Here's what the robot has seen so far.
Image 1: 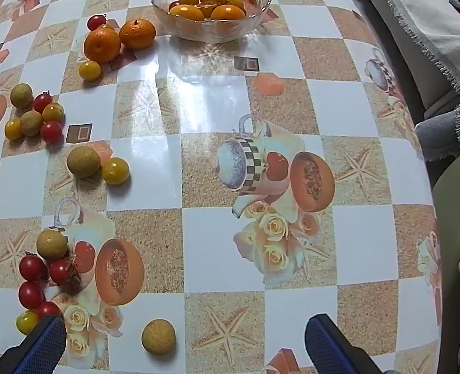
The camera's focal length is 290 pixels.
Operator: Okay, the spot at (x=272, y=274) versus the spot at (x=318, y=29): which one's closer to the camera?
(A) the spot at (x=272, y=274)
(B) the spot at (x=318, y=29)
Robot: A
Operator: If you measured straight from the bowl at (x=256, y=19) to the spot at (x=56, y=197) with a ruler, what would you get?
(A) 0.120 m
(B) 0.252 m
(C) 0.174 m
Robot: B
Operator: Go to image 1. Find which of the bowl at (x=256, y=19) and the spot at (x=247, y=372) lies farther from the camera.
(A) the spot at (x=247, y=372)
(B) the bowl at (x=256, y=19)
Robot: B
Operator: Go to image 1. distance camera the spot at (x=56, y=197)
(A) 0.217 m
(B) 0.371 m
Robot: A
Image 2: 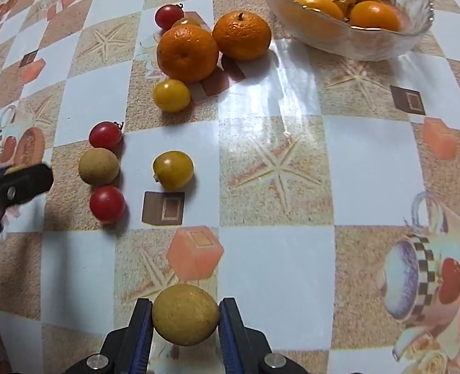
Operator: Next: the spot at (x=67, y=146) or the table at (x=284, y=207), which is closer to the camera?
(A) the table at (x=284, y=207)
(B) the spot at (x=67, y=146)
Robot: A
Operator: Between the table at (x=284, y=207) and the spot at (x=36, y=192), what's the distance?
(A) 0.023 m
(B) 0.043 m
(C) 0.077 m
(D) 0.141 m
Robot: D
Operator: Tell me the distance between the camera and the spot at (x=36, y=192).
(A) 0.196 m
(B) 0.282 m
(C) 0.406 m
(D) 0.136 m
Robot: D
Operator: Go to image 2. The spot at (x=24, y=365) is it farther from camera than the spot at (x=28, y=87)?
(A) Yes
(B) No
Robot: B
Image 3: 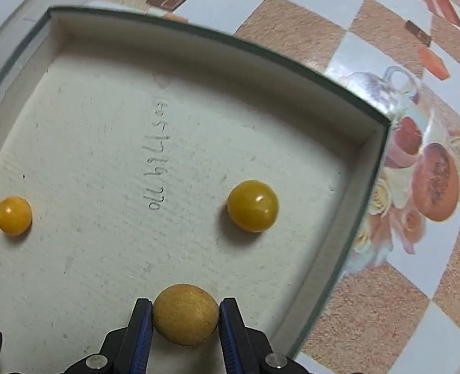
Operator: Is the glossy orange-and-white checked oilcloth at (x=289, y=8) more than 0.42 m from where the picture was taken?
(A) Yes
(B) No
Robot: B
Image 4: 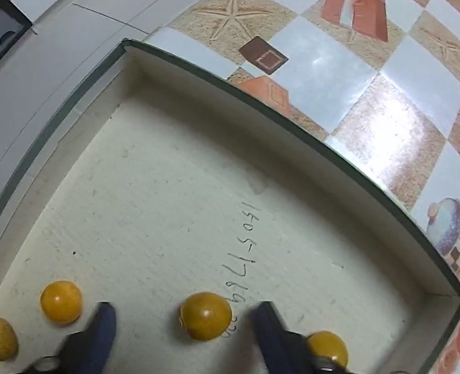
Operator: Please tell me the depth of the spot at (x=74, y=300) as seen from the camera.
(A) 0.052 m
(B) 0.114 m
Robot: B
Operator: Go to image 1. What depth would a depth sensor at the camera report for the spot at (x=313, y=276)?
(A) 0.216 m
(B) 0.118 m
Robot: A
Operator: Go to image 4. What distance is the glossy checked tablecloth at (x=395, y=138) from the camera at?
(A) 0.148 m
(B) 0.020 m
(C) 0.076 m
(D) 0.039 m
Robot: A
